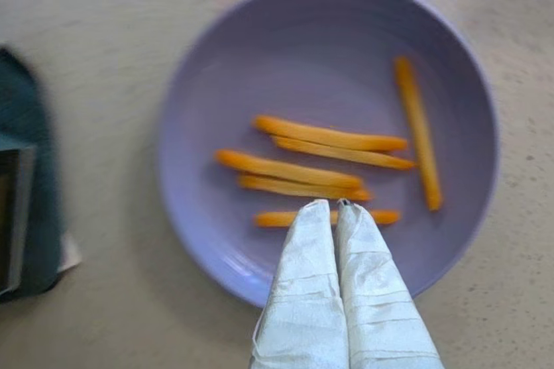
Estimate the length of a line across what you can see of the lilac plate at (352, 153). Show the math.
Physical span ≈ 19.5 cm
Endpoints: (159, 153), (498, 153)
Span in the image = 498 − 159 = 339 px
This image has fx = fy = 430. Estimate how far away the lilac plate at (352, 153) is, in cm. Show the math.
Distance from the camera = focal length × physical span ÷ span in the image = 430 × 19.5 ÷ 339 = 24.7 cm
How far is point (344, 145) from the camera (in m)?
0.260
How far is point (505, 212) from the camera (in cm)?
27.2
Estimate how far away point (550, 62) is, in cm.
24.0
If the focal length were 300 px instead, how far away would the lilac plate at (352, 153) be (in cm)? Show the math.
Distance from the camera = focal length × physical span ÷ span in the image = 300 × 19.5 ÷ 339 = 17.3 cm
